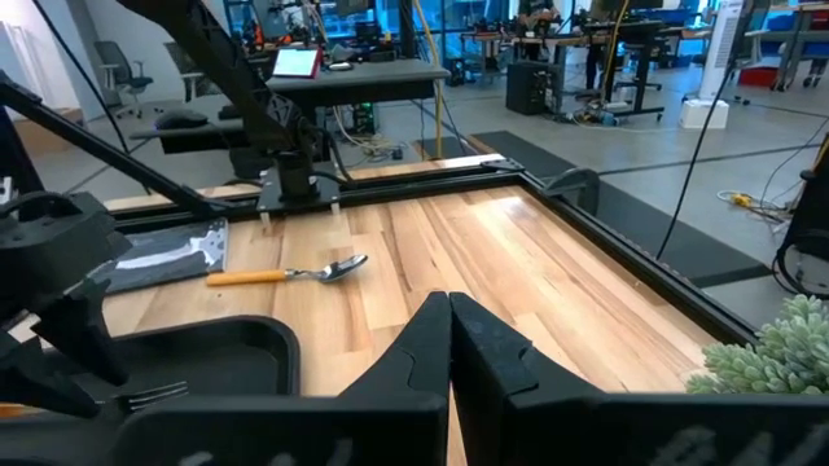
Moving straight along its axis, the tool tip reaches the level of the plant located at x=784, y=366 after 6.1 centimetres.
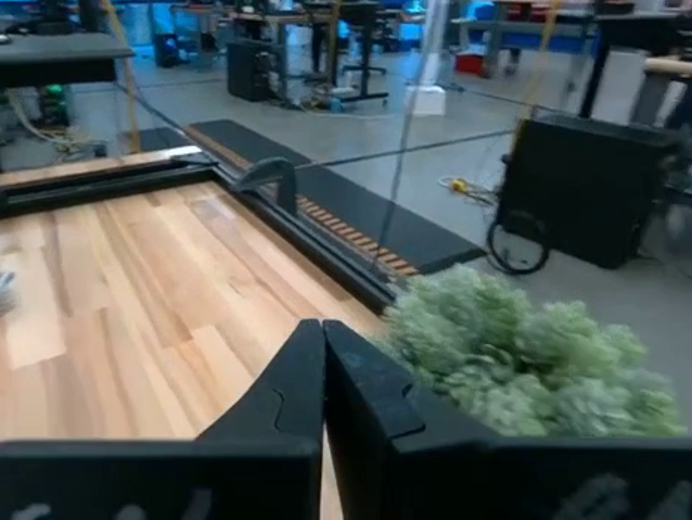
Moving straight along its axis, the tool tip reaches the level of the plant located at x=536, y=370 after 7.5 centimetres.
